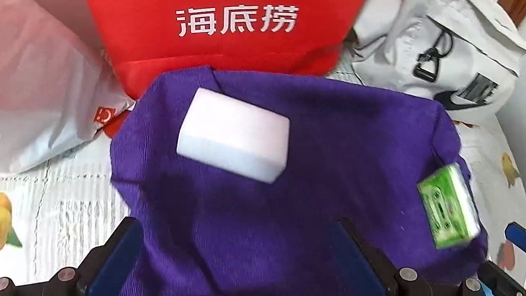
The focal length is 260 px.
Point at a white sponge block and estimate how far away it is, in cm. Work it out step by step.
Position in the image: (235, 140)
Edges: (184, 119), (287, 153)
Apparent span = sqrt((287 - 184)^2 + (153 - 119)^2) = 108 px
Physical span: about 8.2 cm
Depth = focal length * physical span / apparent span = 260 * 8.2 / 108 = 19.7 cm
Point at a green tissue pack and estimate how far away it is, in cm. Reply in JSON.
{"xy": [448, 207], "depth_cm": 18.0}
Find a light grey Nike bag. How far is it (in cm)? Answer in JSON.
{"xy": [448, 56], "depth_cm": 19.4}
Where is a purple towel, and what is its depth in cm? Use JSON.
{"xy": [263, 228], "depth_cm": 19.8}
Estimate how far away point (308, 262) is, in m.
0.188
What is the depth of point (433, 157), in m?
0.244
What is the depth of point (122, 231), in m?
0.093
